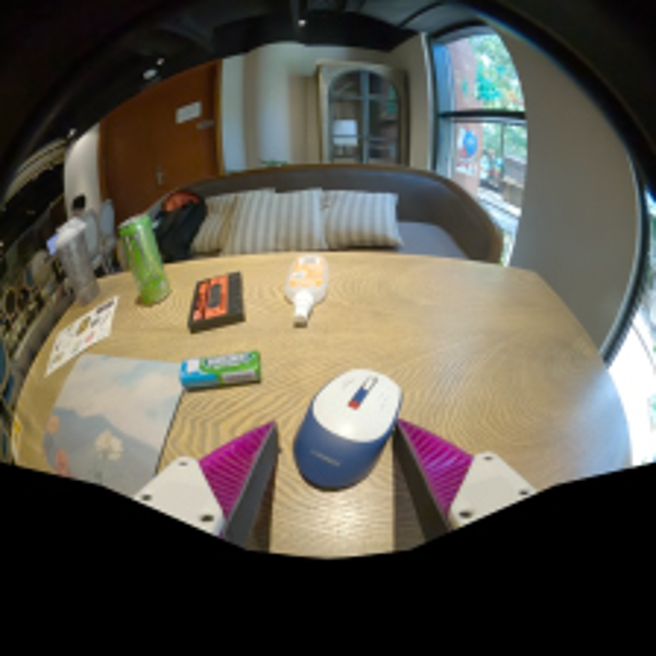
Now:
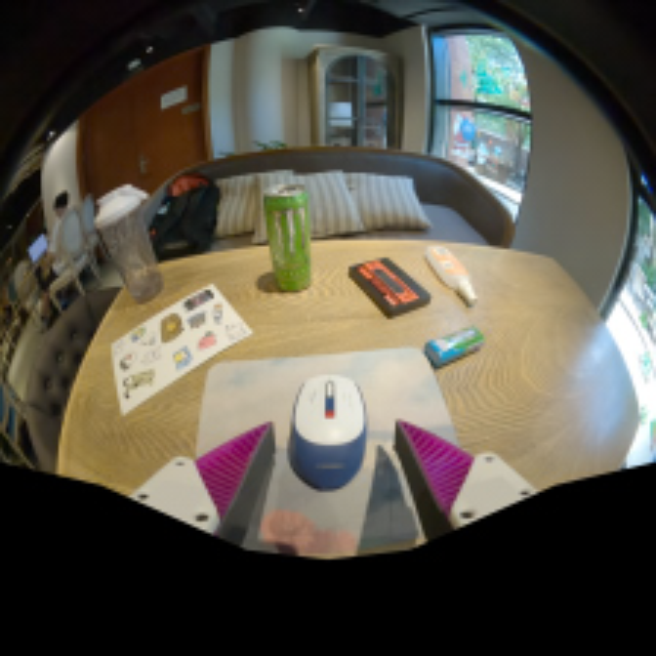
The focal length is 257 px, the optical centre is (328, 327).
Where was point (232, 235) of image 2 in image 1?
[207, 252]
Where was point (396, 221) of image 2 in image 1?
[362, 238]
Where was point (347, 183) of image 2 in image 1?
[321, 200]
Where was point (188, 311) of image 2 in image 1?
[96, 315]
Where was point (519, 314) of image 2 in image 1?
[390, 344]
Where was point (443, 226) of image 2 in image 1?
[418, 244]
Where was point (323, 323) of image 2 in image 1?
[145, 333]
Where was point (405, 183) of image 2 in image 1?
[385, 199]
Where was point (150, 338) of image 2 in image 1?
[73, 332]
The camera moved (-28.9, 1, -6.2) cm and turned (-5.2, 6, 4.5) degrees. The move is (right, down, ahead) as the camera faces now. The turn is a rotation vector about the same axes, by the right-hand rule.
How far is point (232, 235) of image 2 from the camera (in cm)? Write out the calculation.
In image 1: (207, 252)
Lens distortion: too large to triangulate
Depth ≈ 107.0 cm
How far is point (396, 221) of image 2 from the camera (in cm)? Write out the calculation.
In image 1: (362, 238)
Lens distortion: too large to triangulate
Depth ≈ 100.4 cm
